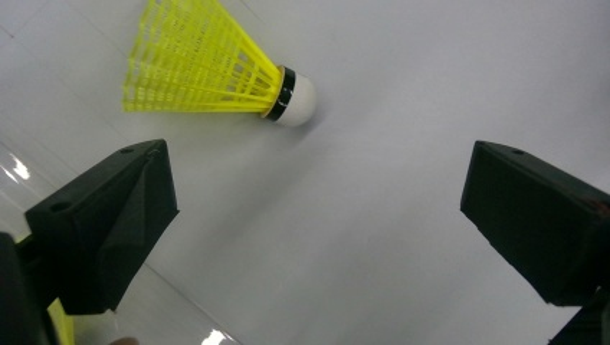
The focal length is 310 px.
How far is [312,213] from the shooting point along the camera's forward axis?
0.566ft

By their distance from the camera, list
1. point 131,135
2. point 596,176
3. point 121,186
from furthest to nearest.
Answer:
point 596,176 → point 131,135 → point 121,186

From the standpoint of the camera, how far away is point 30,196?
0.150m

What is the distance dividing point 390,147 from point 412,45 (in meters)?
0.057

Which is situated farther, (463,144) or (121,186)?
(463,144)

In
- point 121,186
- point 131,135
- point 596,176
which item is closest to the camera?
point 121,186

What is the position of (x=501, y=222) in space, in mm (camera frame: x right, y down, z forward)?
(51, 13, 79)

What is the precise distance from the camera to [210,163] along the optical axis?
16.1 cm

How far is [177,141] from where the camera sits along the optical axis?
158mm

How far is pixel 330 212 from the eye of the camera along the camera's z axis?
0.174 m

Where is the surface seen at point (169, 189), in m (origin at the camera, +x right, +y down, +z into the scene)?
(-0.038, 0.005, 0.087)

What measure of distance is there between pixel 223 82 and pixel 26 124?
0.104 metres

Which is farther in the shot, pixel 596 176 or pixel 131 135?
pixel 596 176

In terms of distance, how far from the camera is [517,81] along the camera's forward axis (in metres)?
0.183

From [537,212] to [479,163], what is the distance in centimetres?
2.2

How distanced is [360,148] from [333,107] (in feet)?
0.090

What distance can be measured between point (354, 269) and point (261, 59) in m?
0.124

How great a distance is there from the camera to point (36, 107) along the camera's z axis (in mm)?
147

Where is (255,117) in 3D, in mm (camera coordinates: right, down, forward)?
(-25, -29, 163)

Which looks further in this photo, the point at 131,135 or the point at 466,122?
the point at 466,122

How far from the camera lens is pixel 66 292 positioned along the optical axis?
0.059m

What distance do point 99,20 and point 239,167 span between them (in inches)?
3.76

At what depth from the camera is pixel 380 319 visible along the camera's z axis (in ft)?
0.609
